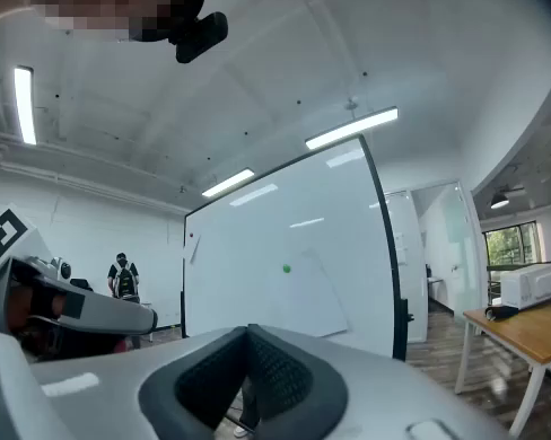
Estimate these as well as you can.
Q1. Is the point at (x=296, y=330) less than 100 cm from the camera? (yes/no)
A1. yes

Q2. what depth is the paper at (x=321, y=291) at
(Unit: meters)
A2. 0.551 m

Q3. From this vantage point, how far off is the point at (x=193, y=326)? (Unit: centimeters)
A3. 87.0 cm

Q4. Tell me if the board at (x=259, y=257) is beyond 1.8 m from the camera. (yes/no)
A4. no

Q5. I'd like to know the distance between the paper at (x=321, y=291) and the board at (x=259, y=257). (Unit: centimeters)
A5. 29.7 cm

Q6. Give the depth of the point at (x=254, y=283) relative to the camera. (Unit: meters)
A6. 0.704 m

